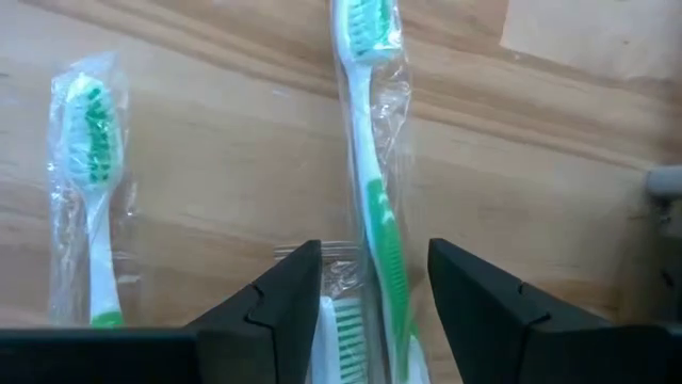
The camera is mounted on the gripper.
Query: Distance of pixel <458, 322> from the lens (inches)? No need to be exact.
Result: 3 in
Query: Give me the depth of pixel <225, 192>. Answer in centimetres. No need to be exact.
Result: 11 cm
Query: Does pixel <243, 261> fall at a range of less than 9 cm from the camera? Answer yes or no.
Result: No
